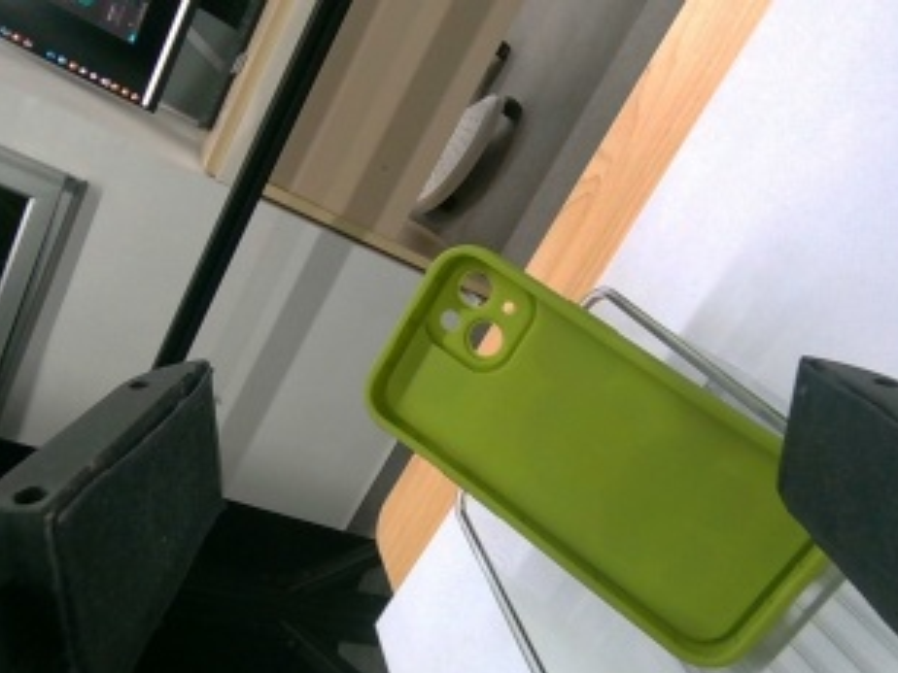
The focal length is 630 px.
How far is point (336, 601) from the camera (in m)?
1.348
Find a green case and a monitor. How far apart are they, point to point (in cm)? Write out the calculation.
Green case: pixel (599, 450), depth ~ 21.6 cm
Monitor: pixel (109, 39), depth ~ 142.7 cm
Gap across the image ~ 108.2 cm
Depth gap = 142.7 - 21.6 = 121.1 cm
Straight-line distance = sqrt(gap across the image**2 + depth gap**2) = sqrt(108.2**2 + 121.1**2) = 162.4 cm
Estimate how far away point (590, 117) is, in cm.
153.9
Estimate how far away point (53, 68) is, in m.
1.371
